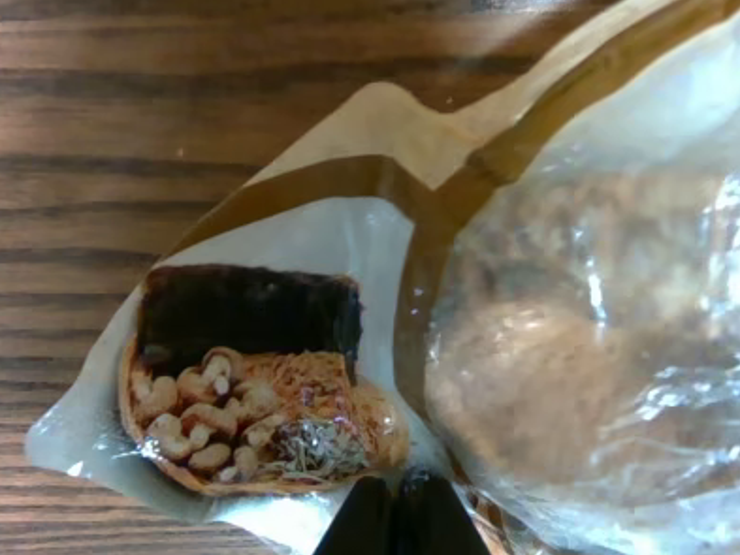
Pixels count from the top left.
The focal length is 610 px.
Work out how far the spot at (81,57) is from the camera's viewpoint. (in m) 0.071 m
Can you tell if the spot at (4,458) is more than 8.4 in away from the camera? No
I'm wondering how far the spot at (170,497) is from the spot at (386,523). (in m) 0.030 m
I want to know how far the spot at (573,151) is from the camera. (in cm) 7.3 cm
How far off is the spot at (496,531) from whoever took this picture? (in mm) 90 mm
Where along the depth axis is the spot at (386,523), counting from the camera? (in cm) 7.9 cm
